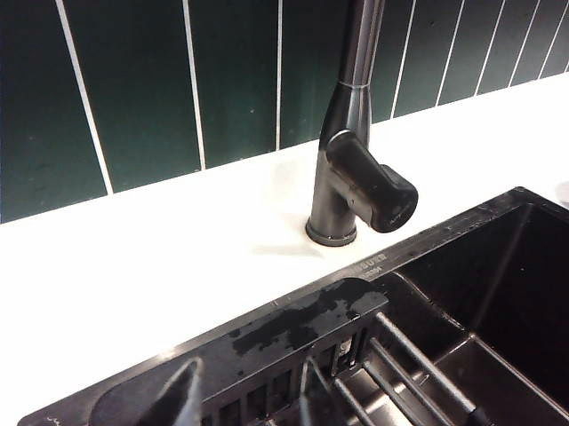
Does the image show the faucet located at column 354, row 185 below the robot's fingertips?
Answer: no
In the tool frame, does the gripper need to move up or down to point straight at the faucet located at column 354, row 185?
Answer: down
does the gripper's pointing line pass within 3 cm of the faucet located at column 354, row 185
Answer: no
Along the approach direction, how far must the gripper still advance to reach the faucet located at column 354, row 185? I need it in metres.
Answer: 0.17 m
